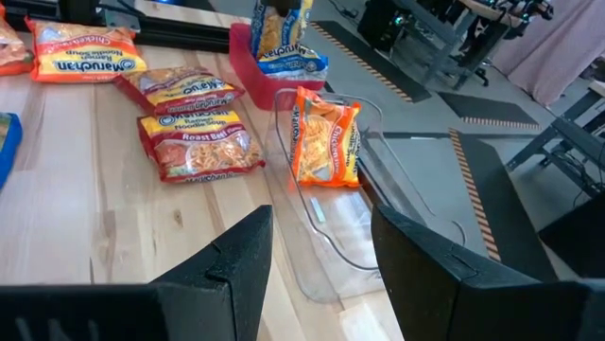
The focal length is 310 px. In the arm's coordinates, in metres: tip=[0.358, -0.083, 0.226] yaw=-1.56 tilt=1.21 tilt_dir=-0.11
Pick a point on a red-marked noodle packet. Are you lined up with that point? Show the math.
Red-marked noodle packet: at (200, 147)
Spot straight below the gripper: below the picture
Error right in the picture ≈ -0.080 m
Error up in the picture ≈ 0.234 m
Picture right, in the arm's axes = (cos(yaw), sin(yaw)) = (cos(-1.56), sin(-1.56)) = (0.011, -1.000)
Picture up, in the arm's axes = (-sin(yaw), cos(yaw)) = (1.000, 0.011)
Move = error right × picture right + error up × picture up = -0.080 × (0.011, -1.000) + 0.234 × (1.000, 0.011) = (0.233, 0.083) m
New position = tip + move = (0.358, -0.083) + (0.233, 0.083) = (0.591, 0.000) m
Distance to move = √(0.233² + 0.083²) = 0.247 m
Lined up (within 0.02 m)? 0.247 ≥ 0.02, so no
